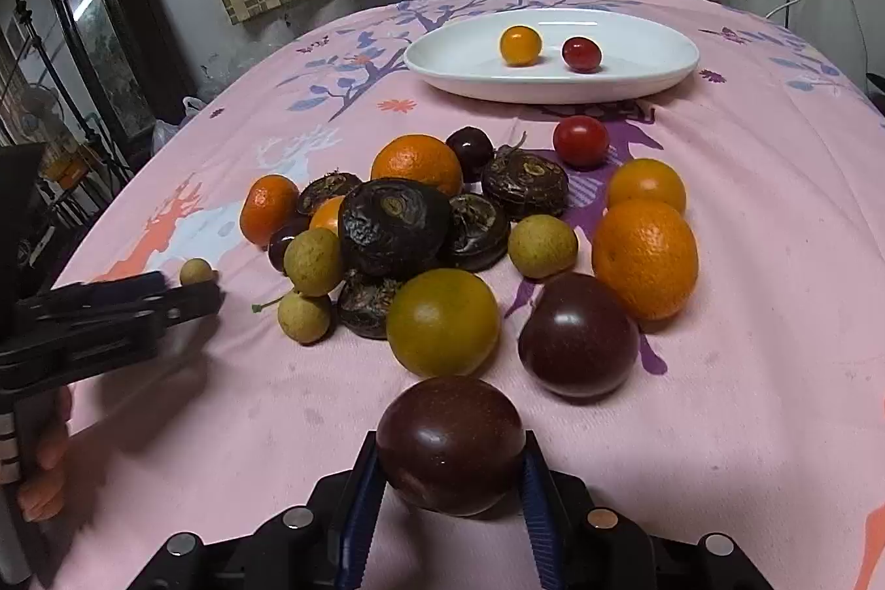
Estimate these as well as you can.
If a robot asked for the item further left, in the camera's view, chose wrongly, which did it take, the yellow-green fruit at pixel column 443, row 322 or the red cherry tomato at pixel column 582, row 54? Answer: The red cherry tomato
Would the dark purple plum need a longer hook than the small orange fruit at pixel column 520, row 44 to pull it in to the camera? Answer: No
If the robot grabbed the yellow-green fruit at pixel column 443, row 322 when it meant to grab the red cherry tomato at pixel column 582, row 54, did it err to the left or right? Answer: Left
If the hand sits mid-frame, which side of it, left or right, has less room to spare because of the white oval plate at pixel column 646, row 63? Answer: Right
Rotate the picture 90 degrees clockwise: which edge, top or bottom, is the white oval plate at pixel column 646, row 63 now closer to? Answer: Bottom
